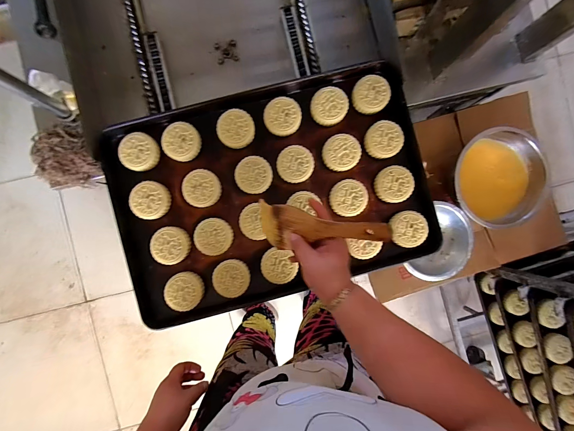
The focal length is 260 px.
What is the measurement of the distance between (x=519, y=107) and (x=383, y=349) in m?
0.749

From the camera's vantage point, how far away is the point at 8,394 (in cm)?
116.6

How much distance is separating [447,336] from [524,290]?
2.027 feet

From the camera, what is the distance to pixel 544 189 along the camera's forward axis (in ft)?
2.069

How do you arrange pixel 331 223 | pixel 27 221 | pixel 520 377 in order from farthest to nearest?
pixel 27 221
pixel 520 377
pixel 331 223

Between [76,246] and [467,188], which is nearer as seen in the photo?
[467,188]

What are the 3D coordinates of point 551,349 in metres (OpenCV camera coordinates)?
(0.698, 0.355, 0.696)

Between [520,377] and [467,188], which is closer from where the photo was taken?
[467,188]

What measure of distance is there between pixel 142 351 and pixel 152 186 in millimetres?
1051

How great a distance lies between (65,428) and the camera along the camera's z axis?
1224mm

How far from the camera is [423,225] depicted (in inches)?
20.19

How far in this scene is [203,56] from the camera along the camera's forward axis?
561 millimetres

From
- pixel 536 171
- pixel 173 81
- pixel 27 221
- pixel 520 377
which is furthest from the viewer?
pixel 27 221

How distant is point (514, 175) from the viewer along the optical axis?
645mm

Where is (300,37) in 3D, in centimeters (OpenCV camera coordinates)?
(2.8, -36.8, 54.5)

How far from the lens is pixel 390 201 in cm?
51.9

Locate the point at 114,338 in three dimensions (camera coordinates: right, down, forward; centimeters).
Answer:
(-77.4, 55.0, 118.2)

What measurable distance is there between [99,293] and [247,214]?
1100 mm

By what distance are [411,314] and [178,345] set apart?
1.075m

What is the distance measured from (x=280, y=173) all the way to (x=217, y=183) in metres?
0.124

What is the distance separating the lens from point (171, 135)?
1.649 ft

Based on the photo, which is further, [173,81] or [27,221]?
[27,221]

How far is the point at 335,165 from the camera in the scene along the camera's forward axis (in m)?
0.513
